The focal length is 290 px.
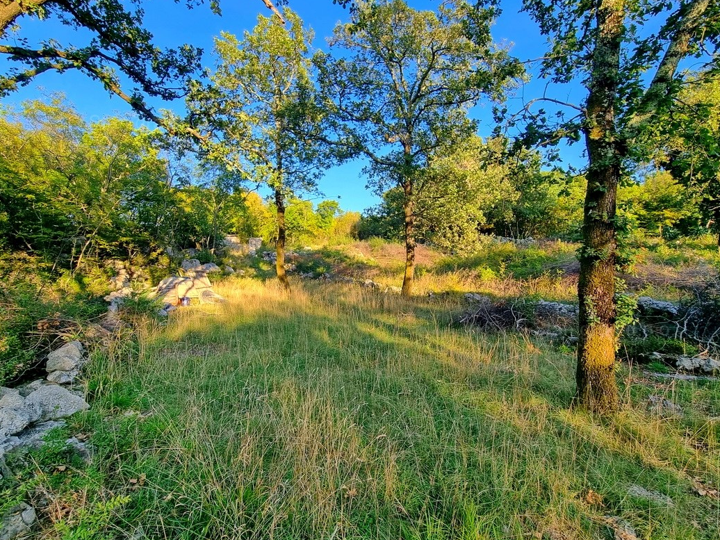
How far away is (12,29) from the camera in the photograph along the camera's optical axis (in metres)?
3.35

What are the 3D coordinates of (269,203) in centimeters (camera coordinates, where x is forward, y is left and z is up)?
(1106, 354, 263)

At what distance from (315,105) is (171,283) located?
25.5 feet

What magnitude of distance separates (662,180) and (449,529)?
28.2 meters

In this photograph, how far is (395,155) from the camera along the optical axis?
926 cm

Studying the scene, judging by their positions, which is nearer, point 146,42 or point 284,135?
point 146,42

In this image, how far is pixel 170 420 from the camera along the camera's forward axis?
3.04m

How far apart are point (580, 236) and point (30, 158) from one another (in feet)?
43.0

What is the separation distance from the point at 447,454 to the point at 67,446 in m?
3.45

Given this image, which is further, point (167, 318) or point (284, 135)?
point (284, 135)

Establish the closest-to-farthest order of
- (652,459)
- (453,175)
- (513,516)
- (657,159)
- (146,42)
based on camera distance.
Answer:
(513,516) < (652,459) < (657,159) < (146,42) < (453,175)

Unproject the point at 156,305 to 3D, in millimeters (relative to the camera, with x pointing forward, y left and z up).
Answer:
(6888, 4910, -821)

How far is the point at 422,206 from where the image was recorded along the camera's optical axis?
9954 mm

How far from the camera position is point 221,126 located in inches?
212

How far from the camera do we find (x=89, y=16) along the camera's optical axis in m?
4.38

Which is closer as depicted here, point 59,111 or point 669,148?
point 669,148

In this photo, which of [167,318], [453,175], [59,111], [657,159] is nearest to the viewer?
[657,159]

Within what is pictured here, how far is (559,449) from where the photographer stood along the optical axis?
111 inches

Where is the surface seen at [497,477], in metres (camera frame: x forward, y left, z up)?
(2.54, -1.15, -1.74)

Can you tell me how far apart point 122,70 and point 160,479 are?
623 cm

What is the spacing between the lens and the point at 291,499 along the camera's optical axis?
2194 millimetres

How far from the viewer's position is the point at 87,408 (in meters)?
3.32

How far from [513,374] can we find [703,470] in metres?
1.91
